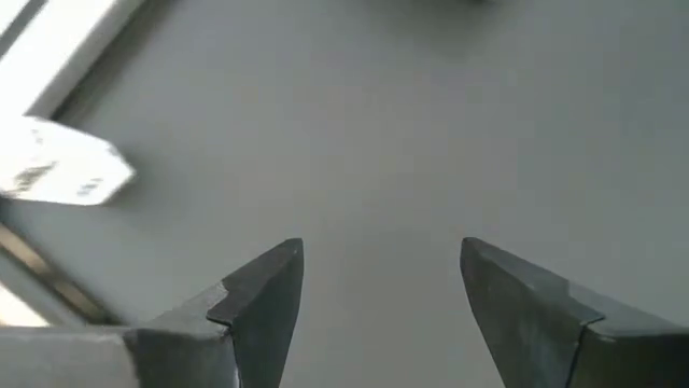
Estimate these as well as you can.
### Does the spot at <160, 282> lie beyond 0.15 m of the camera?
Yes.

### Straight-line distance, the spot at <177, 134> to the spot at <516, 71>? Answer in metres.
0.300 m.

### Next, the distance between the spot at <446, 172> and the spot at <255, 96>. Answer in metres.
0.177 m.

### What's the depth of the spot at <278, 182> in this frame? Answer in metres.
0.296 m.

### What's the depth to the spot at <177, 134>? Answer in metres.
0.304 m.

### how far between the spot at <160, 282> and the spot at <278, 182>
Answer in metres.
0.129 m.

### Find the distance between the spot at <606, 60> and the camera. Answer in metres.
0.298 m.

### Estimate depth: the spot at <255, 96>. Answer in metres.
0.305 m.

